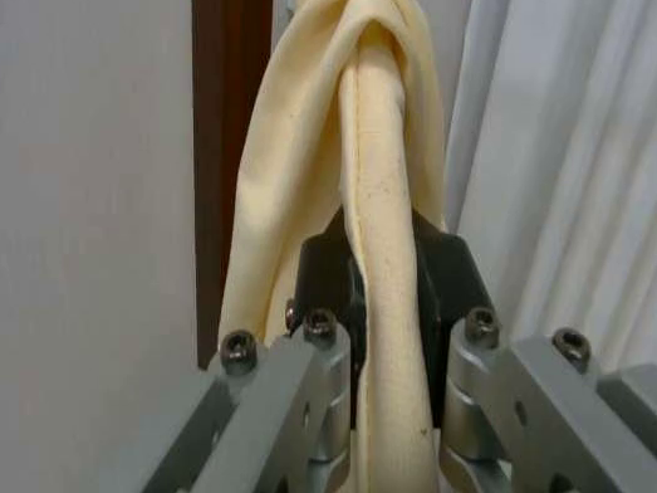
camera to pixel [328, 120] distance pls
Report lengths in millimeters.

136 mm

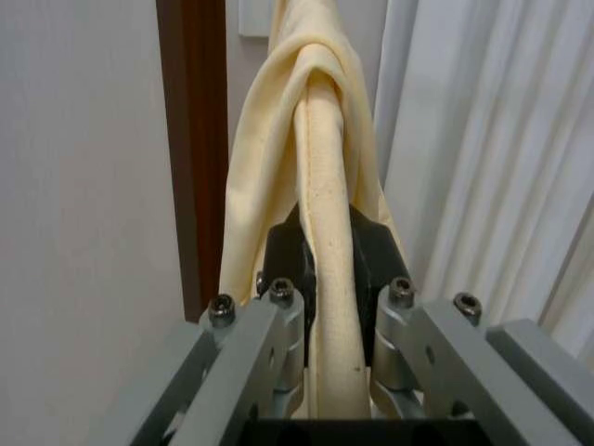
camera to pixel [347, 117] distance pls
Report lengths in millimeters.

133 mm

